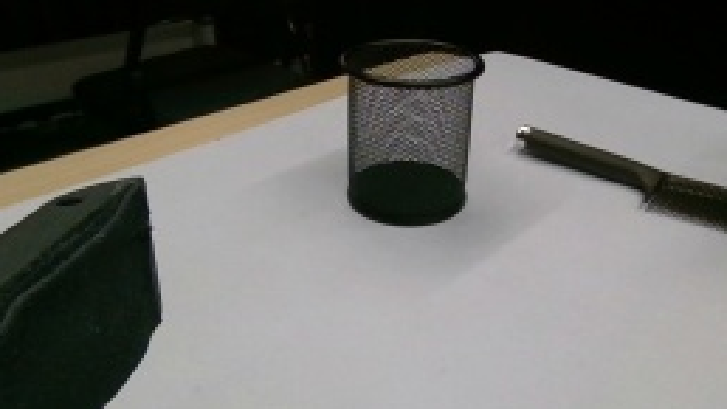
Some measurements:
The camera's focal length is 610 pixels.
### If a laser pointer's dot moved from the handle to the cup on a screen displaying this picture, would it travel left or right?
left

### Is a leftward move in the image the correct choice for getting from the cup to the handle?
no

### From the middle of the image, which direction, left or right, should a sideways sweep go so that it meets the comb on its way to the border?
right

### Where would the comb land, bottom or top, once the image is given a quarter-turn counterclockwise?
top

